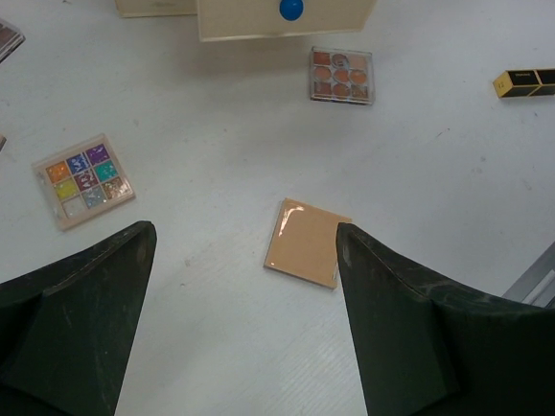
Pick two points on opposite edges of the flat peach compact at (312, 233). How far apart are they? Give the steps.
True size ≈ 6.7 cm
Opposite edges: (298, 277), (320, 209)
Size in pixels = sqrt((320 - 298)^2 + (277 - 209)^2) = 71 px
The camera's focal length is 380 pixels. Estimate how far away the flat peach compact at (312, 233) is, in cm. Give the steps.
Depth = focal length * true size / size in pixels = 380 * 6.7 / 71 = 35.9 cm
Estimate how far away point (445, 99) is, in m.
0.43
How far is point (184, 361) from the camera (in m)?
0.31
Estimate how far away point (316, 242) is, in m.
0.35
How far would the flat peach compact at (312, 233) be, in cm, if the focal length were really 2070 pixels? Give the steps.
Depth = focal length * true size / size in pixels = 2070 * 6.7 / 71 = 195.3 cm
